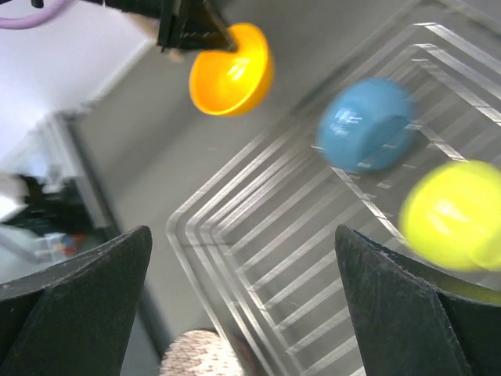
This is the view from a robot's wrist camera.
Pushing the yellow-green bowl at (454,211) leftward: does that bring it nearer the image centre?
yes
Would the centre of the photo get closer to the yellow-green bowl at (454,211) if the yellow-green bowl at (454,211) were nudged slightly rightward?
no
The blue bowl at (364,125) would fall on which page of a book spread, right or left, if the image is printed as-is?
right
